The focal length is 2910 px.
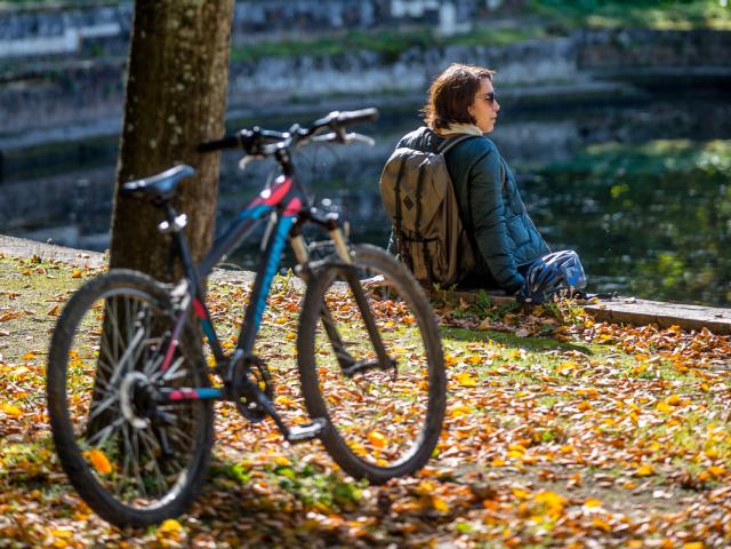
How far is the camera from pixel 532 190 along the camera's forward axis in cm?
4340

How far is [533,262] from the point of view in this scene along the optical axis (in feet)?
52.1

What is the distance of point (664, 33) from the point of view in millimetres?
79454

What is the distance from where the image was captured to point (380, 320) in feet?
47.2

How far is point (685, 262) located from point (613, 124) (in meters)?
33.3

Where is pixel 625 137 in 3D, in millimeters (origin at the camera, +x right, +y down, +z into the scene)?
(5234, -2749, 58572)

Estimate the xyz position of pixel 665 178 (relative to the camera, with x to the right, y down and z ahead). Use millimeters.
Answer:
(4629, -1473, 44894)

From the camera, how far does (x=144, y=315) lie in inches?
356

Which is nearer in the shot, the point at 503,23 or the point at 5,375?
the point at 5,375

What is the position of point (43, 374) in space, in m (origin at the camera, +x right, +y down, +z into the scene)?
(-1.41, 0.44, 12.79)

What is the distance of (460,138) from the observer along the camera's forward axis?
1565cm

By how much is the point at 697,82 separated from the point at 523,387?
214 feet

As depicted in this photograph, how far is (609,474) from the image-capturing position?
10152mm

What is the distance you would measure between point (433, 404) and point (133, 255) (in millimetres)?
1156

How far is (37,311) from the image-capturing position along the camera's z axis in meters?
15.8

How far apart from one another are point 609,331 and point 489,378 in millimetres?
2359

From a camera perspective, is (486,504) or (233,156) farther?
(233,156)

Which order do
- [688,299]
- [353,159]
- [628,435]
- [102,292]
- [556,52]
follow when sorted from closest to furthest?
[102,292], [628,435], [688,299], [353,159], [556,52]

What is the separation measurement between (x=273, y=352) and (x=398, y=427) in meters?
3.20

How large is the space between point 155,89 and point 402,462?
59.4 inches

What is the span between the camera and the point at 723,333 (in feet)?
49.5

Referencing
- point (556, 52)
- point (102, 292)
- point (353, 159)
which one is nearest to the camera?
point (102, 292)

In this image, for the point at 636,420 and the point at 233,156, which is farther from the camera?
the point at 233,156
